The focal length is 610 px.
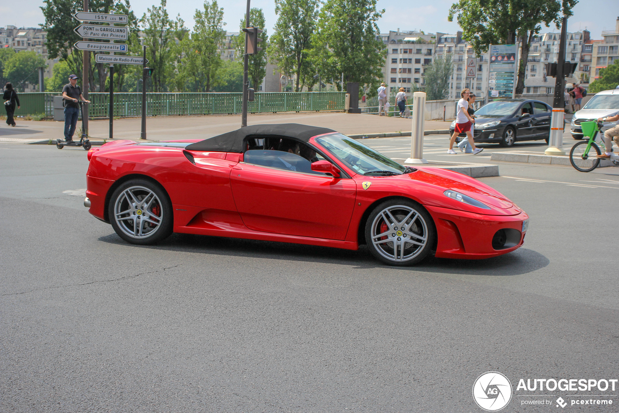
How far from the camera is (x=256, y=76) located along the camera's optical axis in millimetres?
69250

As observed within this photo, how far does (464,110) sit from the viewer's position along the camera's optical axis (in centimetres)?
1623

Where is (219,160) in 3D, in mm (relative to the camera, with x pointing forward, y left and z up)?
(5824, 865, 441)

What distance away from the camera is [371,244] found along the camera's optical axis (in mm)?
5414

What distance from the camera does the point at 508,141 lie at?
1966cm

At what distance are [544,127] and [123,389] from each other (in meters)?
20.4

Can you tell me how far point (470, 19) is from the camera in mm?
38500

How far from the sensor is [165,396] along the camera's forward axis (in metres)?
2.93

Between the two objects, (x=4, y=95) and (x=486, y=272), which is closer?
(x=486, y=272)

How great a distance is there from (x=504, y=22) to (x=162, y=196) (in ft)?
117

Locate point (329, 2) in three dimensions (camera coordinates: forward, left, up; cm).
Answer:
(6631, -222, 2226)

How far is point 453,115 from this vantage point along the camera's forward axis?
117 feet

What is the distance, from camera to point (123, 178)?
6.05 meters

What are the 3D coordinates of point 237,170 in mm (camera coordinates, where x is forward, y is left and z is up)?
(5699, 670, 340)

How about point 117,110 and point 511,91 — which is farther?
point 511,91

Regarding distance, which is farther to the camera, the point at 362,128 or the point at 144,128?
the point at 362,128

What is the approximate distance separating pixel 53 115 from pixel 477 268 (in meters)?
26.9

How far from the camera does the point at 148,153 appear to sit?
19.8 feet

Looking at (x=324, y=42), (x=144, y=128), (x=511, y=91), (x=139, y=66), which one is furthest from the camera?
(x=324, y=42)

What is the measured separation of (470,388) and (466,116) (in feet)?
46.6

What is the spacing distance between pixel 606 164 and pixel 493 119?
6.05 m

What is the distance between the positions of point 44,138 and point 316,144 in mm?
16834

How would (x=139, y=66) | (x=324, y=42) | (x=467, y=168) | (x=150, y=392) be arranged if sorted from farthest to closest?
(x=324, y=42) > (x=139, y=66) > (x=467, y=168) > (x=150, y=392)
